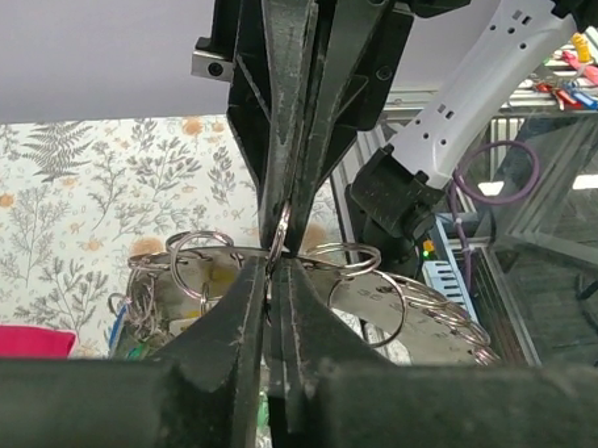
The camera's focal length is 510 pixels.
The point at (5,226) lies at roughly 62.5 cm from the camera.
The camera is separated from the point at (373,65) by 18.7 cm.
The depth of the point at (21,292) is 57.2 cm.
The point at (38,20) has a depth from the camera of 66.8 cm.
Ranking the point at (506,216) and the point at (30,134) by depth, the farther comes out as the point at (506,216).
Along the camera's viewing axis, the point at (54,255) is 60.4 cm out.
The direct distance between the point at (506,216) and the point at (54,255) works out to 98.0 cm.
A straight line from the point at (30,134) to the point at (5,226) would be 16.9 cm long.
